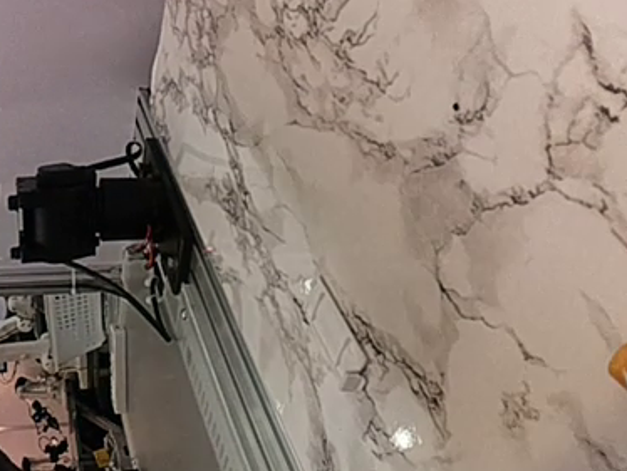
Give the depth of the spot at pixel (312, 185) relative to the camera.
284 millimeters.
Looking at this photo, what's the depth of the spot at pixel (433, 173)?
202 millimeters.
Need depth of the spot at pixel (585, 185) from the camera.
144 millimeters.
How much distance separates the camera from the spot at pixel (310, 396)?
288 millimeters.
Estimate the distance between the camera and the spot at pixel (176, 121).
528 millimeters.
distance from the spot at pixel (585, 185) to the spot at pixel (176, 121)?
443 millimeters.
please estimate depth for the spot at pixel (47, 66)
624 millimeters.
